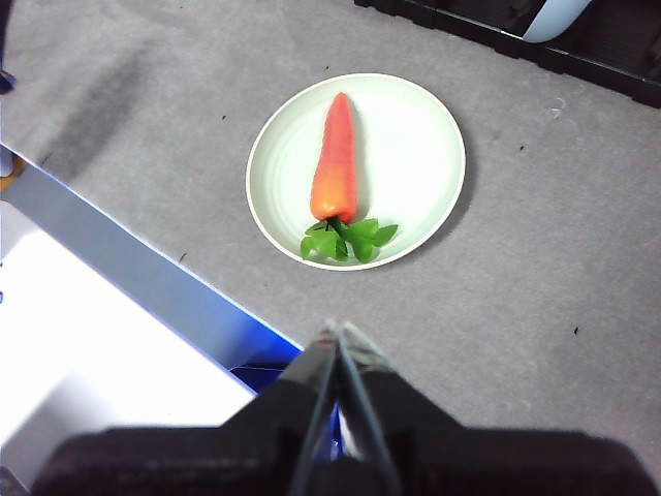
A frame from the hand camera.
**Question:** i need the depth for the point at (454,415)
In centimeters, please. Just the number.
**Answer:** 35.3

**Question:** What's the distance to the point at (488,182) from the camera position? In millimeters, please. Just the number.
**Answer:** 411

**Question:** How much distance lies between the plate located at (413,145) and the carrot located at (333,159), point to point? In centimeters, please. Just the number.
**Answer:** 8.1

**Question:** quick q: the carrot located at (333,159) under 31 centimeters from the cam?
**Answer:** No

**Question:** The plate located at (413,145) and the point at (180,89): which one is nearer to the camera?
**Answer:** plate located at (413,145)

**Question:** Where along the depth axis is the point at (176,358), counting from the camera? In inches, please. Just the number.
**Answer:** 16.0

